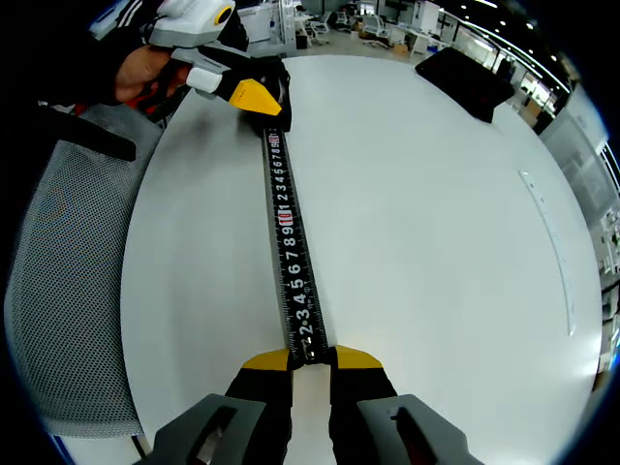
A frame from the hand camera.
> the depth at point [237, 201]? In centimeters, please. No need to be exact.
Its depth is about 17cm.
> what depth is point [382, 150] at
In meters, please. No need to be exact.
Somewhere near 0.19m.
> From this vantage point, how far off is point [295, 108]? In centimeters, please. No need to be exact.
Maybe 23cm.
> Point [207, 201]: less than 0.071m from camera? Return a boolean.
False
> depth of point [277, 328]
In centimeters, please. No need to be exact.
I'd say 13cm.
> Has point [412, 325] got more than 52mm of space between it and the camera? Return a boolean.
True
